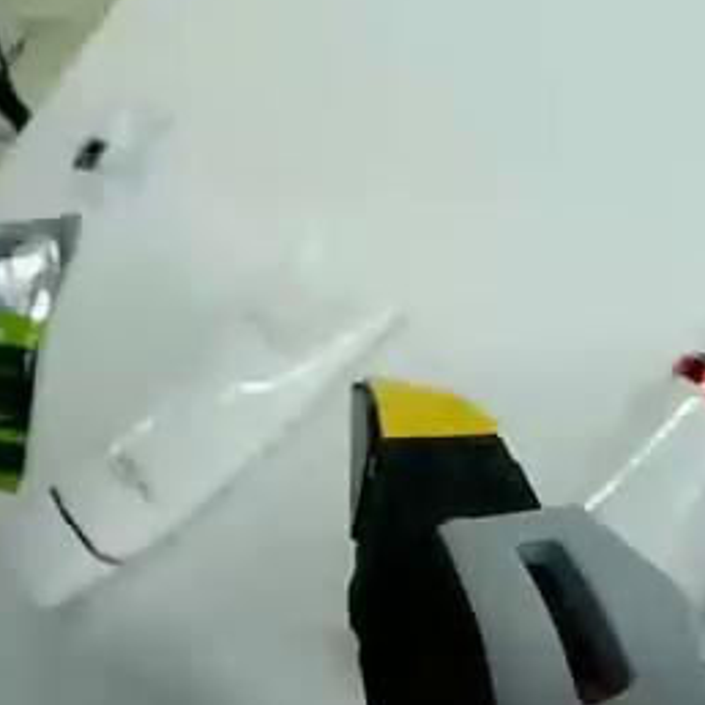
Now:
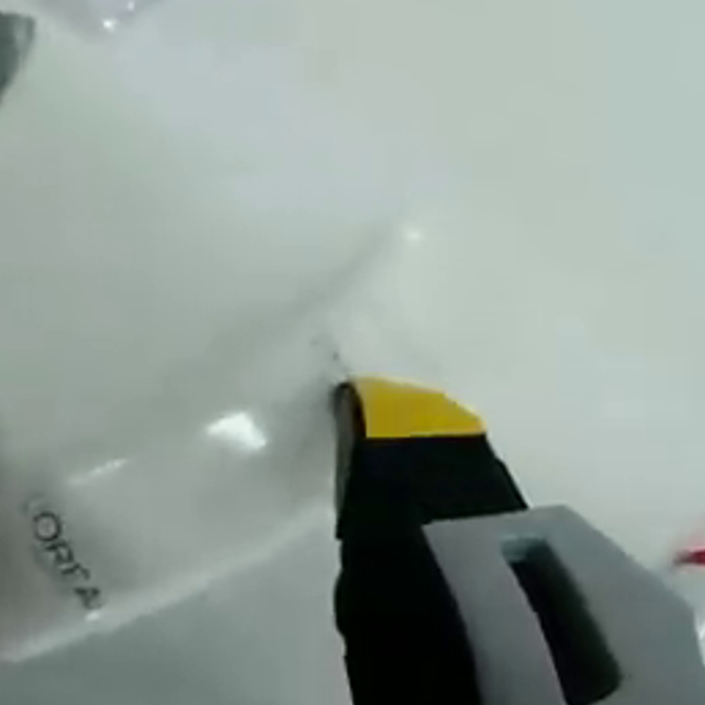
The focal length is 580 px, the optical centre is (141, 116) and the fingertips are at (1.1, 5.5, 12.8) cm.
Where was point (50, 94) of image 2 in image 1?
[98, 252]
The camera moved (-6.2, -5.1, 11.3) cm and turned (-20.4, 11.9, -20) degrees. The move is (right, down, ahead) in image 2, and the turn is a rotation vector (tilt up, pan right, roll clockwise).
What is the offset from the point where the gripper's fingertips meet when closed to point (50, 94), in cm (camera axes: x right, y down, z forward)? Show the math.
Match in image 1: (98, 252)
Lens distortion: small
Without the rotation = (98, 252) rotated by (20.4, -11.9, 20) degrees = (-34, 2)
Parallax in y = 2 - 94 = -92 px
Pixels from centre = 2 - 116 = -114 px
Depth = (focal length * move down - pixels from centre * move ahead) / parallax = (580 * (-5.1) - (-114) * 11.3) / (-92) = (-2958 - (-1288.2)) / (-92) = -1669.8 / (-92) = 18.1 cm
Right of the camera = (x - centre x) * depth / focal length = (50 - 141) * 18.1 / 580 = -2.8 cm
Down from the camera = (y - centre y) * depth / focal length = (94 - 116) * 18.1 / 580 = -0.7 cm
From the fingertips = (right, down, depth) - fingertips = (-2.8, -0.7, 18.1) - (1.1, 5.5, 12.8) = (-3.9, -6.2, 5.3) cm
Would closing now pinch that exact spot? no
